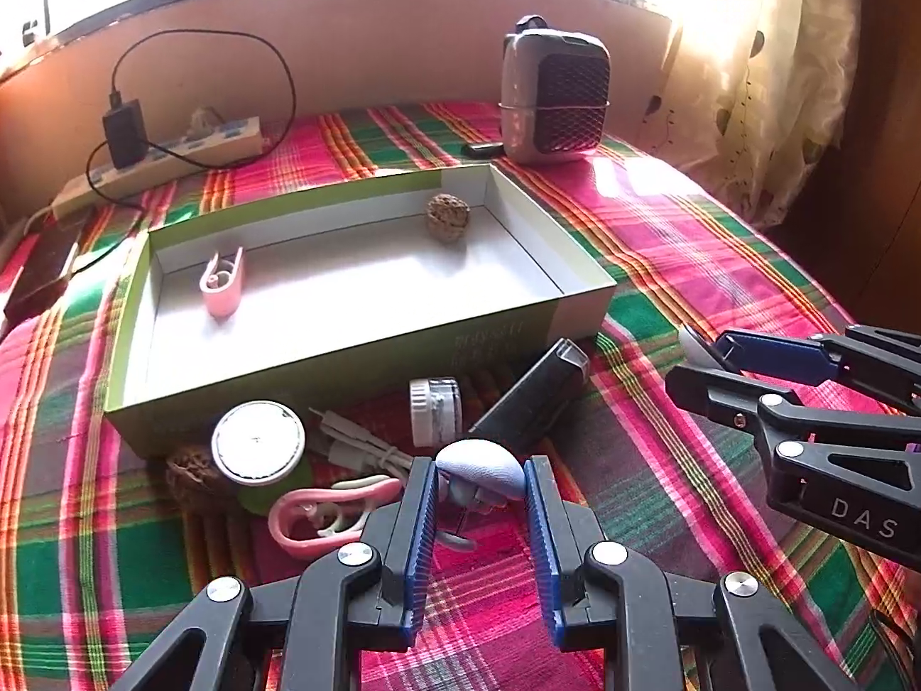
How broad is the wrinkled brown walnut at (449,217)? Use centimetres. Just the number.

2.8

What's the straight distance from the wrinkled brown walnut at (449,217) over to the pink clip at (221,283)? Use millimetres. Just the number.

143

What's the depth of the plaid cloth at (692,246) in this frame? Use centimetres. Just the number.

32.0

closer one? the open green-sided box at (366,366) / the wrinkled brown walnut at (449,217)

open green-sided box

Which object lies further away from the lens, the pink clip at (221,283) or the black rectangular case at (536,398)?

pink clip

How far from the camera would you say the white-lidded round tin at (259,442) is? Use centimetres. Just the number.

13.4

